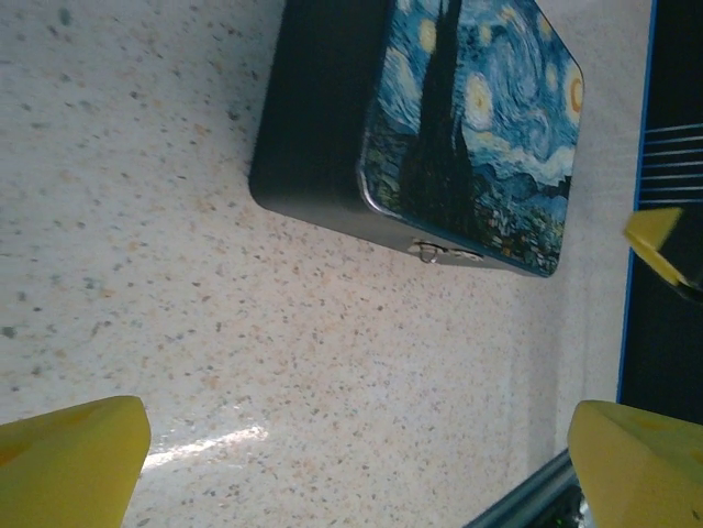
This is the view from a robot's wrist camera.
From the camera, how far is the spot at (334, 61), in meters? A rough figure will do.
0.16
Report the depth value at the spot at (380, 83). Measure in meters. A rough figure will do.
0.14
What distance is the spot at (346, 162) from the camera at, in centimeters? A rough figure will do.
14
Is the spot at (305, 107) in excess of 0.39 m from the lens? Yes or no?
No.
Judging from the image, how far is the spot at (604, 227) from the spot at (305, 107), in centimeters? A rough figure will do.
51
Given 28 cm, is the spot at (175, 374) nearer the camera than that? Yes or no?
Yes.
